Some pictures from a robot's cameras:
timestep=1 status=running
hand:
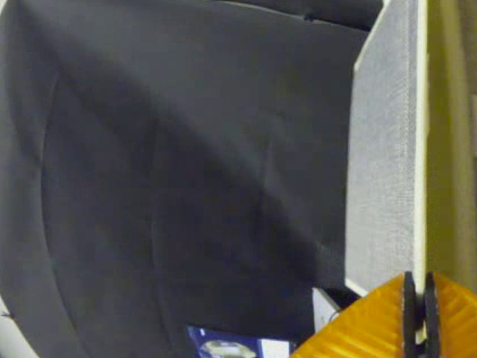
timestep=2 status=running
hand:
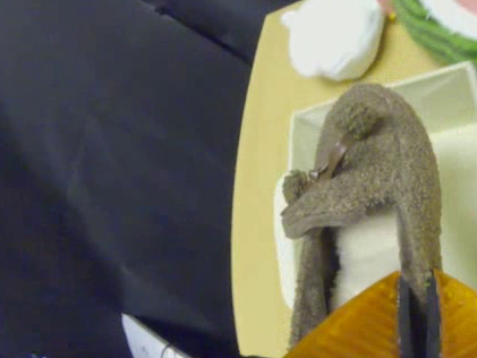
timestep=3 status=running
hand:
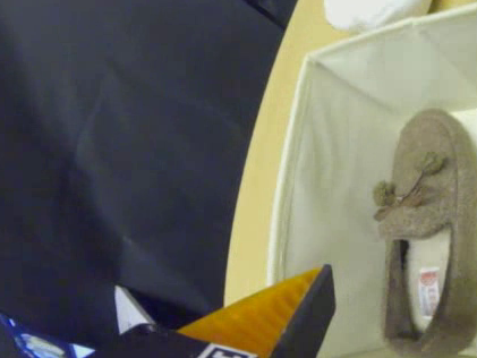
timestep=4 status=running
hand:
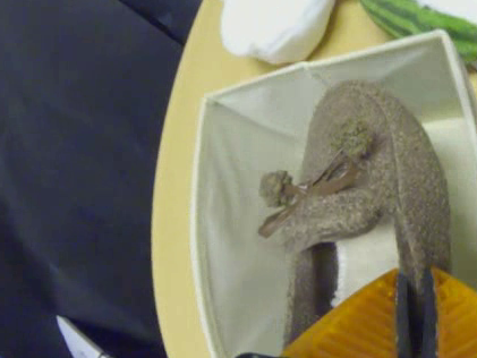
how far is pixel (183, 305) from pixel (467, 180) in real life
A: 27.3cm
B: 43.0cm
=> B
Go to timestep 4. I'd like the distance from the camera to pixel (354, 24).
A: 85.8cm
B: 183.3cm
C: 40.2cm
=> C
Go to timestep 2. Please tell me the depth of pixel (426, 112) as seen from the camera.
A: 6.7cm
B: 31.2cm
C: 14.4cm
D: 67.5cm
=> B
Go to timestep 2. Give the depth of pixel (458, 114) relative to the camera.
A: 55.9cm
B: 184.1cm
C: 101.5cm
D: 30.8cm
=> D
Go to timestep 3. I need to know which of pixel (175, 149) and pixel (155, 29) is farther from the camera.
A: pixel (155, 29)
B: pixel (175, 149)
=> B
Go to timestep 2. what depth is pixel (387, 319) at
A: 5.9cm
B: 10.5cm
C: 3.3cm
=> B
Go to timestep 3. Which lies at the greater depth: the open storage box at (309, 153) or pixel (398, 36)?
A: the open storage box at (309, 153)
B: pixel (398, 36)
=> A
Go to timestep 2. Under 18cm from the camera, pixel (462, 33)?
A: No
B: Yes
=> A
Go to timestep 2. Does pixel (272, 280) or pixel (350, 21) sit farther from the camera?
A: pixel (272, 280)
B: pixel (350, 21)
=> A
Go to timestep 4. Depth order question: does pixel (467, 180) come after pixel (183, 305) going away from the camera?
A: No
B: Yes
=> A
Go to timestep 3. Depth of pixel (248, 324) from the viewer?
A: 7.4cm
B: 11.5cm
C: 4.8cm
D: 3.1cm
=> B
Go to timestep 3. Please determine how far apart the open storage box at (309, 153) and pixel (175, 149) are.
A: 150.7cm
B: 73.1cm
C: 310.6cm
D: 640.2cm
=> B
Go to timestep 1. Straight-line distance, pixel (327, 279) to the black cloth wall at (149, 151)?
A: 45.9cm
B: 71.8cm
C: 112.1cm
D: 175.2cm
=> B
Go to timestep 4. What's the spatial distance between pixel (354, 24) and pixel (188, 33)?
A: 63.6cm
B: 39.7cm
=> A
